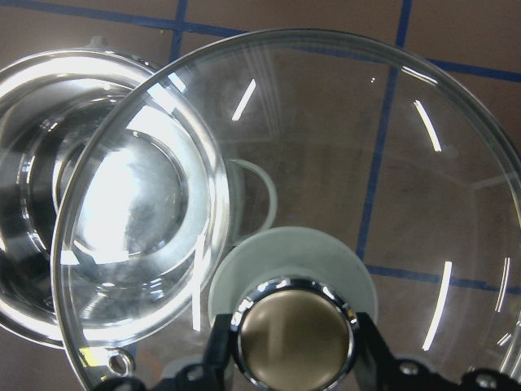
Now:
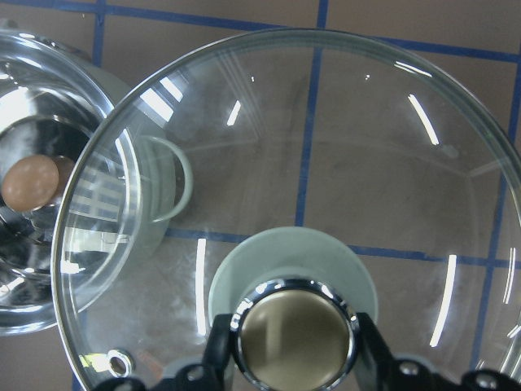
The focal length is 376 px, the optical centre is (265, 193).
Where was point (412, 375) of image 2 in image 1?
on the gripper
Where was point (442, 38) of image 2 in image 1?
[519, 67]
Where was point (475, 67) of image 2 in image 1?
out of view
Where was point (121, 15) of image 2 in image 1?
[199, 32]
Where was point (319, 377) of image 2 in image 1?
moved
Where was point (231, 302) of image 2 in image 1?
moved
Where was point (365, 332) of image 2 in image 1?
on the gripper
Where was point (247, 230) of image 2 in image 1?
hidden
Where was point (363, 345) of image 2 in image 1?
on the gripper
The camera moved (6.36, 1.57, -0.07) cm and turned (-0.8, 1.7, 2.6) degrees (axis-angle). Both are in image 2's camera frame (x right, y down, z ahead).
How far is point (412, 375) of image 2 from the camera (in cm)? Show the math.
Match in image 1: it moves with the camera, so can't triangulate
Depth by eye ≈ 10.7 cm
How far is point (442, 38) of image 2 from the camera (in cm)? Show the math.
Match in image 1: (519, 67)
Lens distortion: small
Corrected for the turn = (519, 67) rotated by (0.8, -1.7, -2.6) degrees = (498, 53)
Parallax in x = 498 - 442 = 56 px
Pixels from centre = 498 - 265 = 233 px
Depth = (focal length · move right - pixels from centre · move ahead) / parallax = (376 · 6.36 - 233 · (-0.07)) / 56 = (2391.36 - (-16.31)) / 56 = 2407.67 / 56 = 43.0 cm
